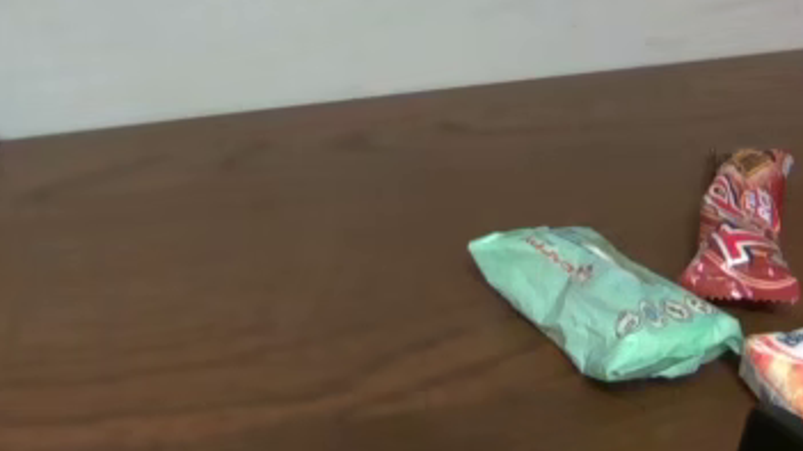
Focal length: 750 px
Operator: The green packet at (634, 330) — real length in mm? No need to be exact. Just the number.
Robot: 117
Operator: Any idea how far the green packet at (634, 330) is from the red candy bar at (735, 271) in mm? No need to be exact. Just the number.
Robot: 81
